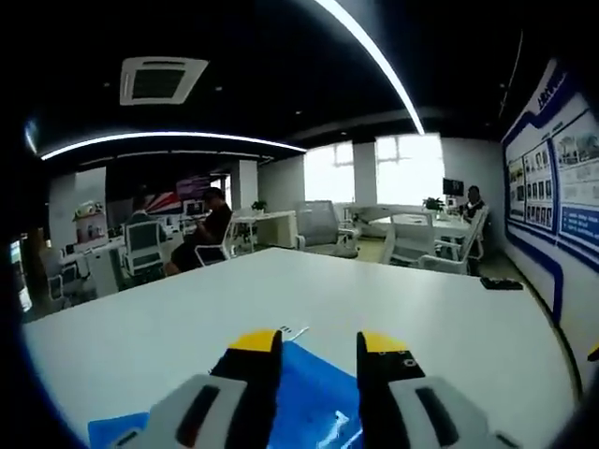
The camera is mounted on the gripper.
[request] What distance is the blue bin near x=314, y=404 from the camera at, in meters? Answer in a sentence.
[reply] Measured from the camera, the blue bin near x=314, y=404 is 0.19 m away.
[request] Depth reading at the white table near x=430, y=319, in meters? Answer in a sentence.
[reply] Seen from the camera, the white table near x=430, y=319 lies at a depth of 0.35 m.
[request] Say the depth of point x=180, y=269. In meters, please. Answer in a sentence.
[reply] The depth at point x=180, y=269 is 1.83 m.
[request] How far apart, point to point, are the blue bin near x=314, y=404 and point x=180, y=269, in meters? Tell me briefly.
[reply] Straight-line distance, the blue bin near x=314, y=404 to point x=180, y=269: 2.22 m.
